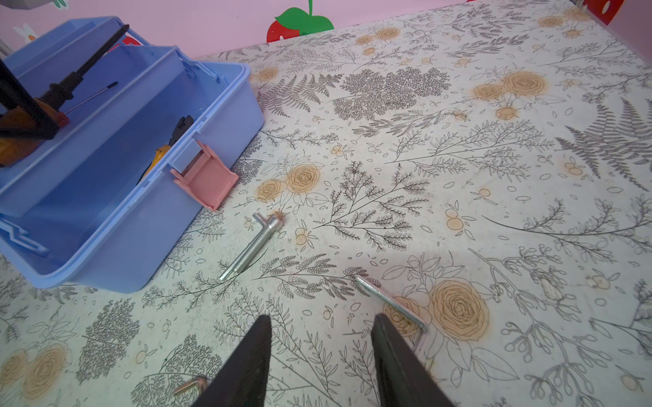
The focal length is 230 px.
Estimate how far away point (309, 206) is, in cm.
24.0
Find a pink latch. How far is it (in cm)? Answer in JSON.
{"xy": [207, 180], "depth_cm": 24.8}
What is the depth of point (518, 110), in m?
0.250
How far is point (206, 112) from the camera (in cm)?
23.7
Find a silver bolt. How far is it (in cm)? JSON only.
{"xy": [272, 224], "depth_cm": 22.4}
